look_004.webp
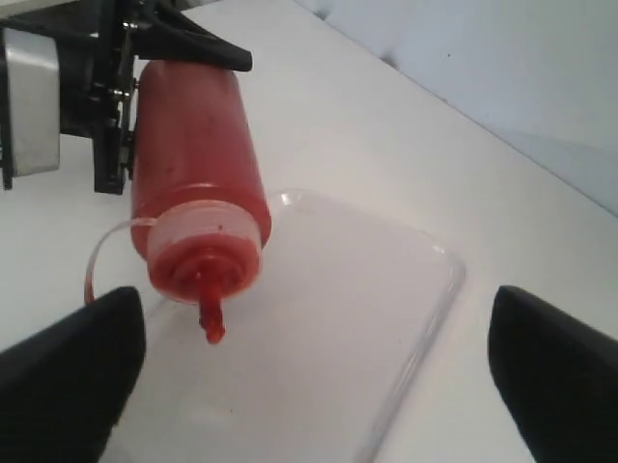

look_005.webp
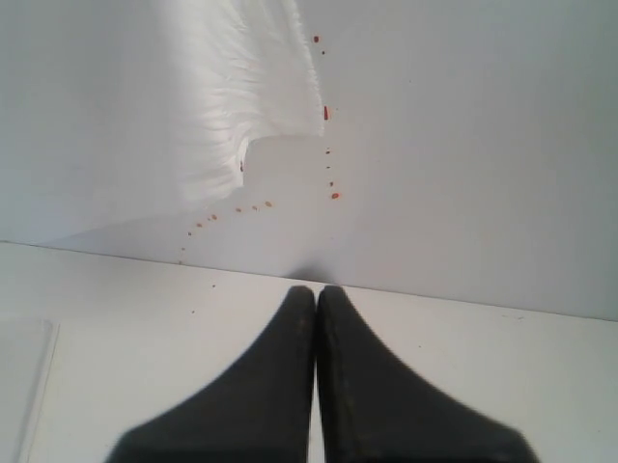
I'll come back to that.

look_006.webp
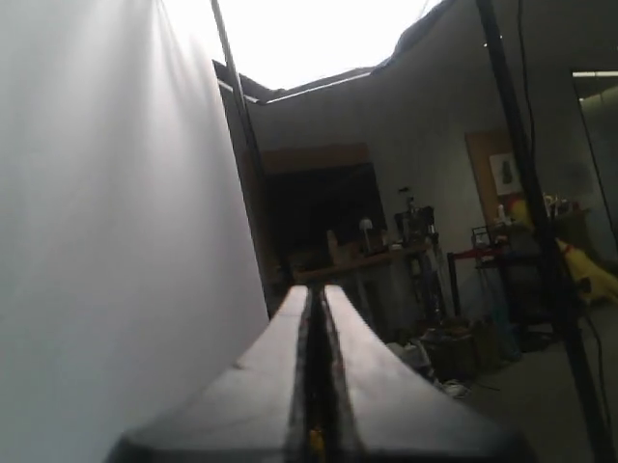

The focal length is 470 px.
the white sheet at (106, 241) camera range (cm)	56.2
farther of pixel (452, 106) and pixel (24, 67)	pixel (452, 106)
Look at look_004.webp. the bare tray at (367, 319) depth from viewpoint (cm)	34.1
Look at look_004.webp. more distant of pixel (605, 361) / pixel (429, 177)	pixel (429, 177)
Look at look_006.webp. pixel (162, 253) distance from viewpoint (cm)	62.5
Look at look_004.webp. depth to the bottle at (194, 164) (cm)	20.2
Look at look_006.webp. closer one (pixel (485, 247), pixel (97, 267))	pixel (97, 267)
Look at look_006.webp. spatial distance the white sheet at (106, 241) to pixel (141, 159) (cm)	12.1
